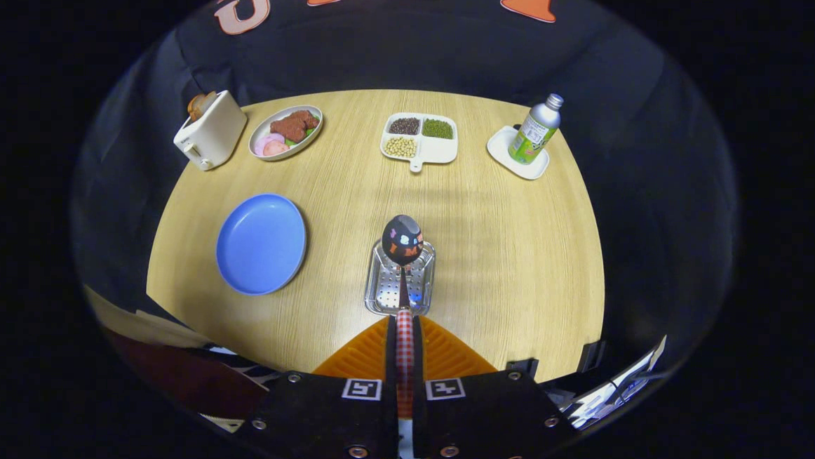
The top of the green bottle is 0.189 m above the tabletop.
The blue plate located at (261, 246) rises 0.017 m from the tabletop.
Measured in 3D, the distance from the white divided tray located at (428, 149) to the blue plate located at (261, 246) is 0.383 m.
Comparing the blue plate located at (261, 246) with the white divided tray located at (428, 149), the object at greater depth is the white divided tray.
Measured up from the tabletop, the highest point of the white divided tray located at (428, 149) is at 0.019 m.
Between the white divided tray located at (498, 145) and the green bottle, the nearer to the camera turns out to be the green bottle.
